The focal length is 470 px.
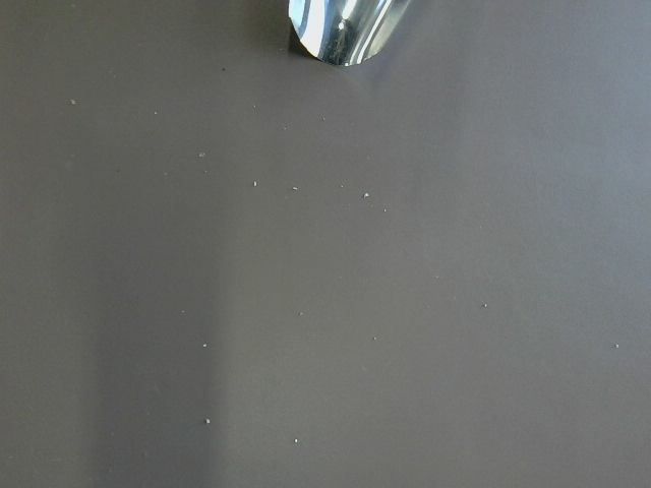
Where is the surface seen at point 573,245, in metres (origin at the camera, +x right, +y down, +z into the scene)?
(0.187, 0.002, 0.358)

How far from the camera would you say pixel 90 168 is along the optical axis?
333 mm

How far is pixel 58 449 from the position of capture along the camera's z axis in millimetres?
341

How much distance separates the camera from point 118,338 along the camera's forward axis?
0.34 metres

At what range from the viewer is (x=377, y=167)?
0.35 m

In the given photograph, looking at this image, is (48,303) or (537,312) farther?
(537,312)

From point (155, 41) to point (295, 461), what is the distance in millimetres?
322

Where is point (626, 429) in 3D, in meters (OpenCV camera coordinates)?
(0.235, 0.147, 0.367)

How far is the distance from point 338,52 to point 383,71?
37mm

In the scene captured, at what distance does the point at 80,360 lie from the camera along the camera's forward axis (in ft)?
1.11

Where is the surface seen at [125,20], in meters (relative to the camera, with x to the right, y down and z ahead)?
(-0.142, -0.156, 0.330)

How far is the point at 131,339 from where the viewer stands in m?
0.34

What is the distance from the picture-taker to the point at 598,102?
35.3 centimetres

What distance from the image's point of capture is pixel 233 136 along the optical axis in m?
0.34

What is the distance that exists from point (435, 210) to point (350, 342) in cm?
11.7

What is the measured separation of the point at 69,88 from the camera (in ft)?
1.08

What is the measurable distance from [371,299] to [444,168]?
0.365 ft

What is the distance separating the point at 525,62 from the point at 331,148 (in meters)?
0.16

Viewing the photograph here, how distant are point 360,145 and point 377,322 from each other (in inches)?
5.19
